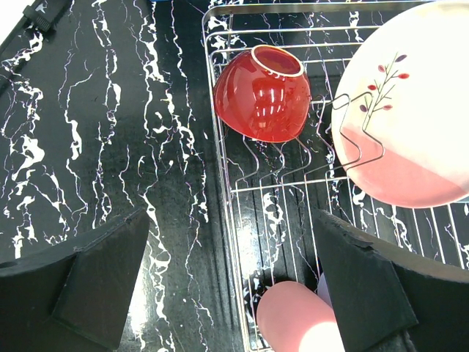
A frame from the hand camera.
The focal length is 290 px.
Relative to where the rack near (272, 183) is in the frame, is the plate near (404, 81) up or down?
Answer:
up
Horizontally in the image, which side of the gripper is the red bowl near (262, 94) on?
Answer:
right
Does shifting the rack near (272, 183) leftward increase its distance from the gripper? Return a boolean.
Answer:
false
